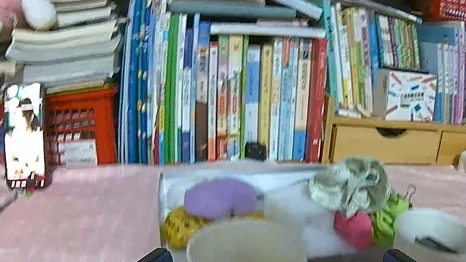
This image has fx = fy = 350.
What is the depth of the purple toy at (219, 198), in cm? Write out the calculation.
Real size: about 7.5 cm
Edge pixels: (184, 203), (256, 193)
Size in the image = sqrt((256 - 184)^2 + (203 - 193)^2) = 73 px
Depth = focal length * real size / size in the image = 350 * 7.5 / 73 = 36.0 cm
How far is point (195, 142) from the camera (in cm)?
60.3
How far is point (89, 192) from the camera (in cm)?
44.5
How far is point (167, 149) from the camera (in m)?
0.59
